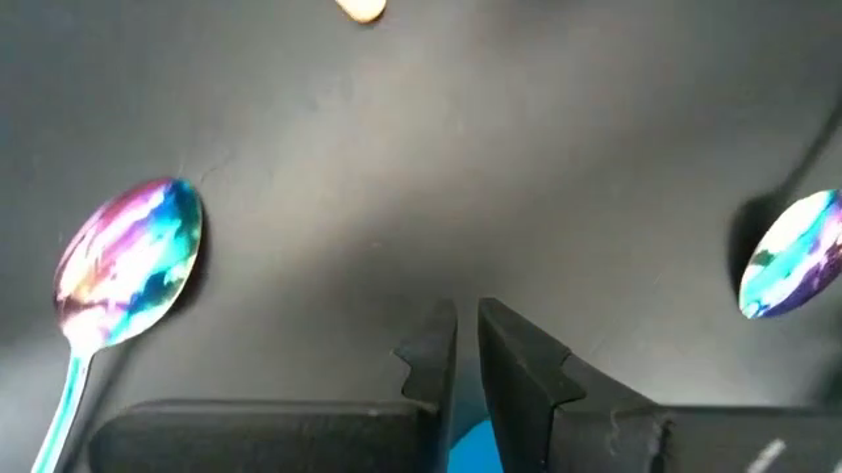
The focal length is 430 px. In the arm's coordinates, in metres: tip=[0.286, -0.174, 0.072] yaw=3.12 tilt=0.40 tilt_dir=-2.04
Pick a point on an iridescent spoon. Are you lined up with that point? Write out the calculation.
Iridescent spoon: pixel (125, 268)
Spot straight below the gripper: (415, 285)
Gap right in the picture ≈ -0.113 m
Gap up in the picture ≈ 0.010 m
Picture right, in the arm's axes = (cos(yaw), sin(yaw)) = (cos(3.12), sin(3.12)) = (-1.000, 0.022)
Picture up, in the arm's axes = (-sin(yaw), cos(yaw)) = (-0.022, -1.000)
Move = gap right × picture right + gap up × picture up = -0.113 × (-1.000, 0.022) + 0.010 × (-0.022, -1.000) = (0.113, -0.012) m
New position = tip + move = (0.286, -0.174) + (0.113, -0.012) = (0.399, -0.186) m
Length of the move = √(0.113² + (-0.012)²) = 0.114 m
Lined up (within 0.02 m)? 0.114 ≥ 0.02, so no
